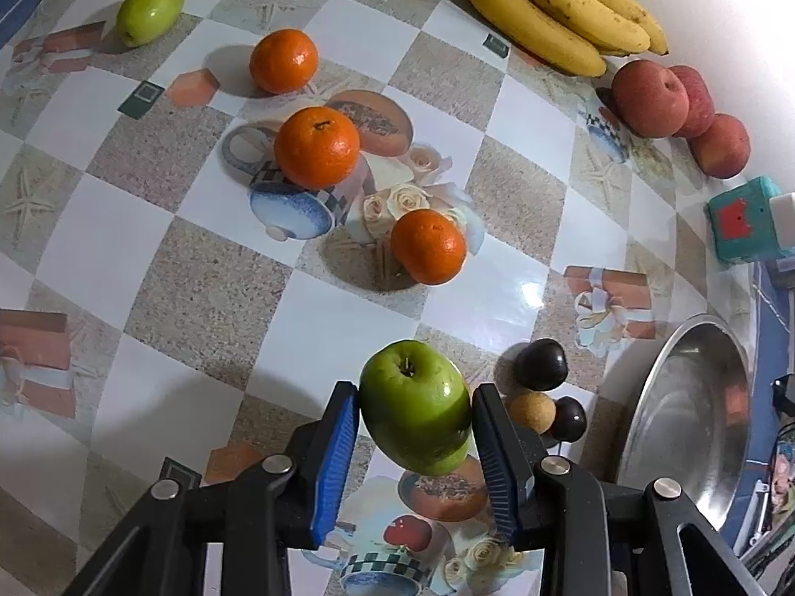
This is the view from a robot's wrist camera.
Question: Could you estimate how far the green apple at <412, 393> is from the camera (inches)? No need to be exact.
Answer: 4 in

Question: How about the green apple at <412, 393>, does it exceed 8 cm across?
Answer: No

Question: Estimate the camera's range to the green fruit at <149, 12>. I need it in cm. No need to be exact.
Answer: 13 cm

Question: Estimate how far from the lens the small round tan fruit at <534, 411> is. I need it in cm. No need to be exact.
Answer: 18 cm

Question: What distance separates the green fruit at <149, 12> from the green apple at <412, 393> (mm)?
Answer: 240 mm

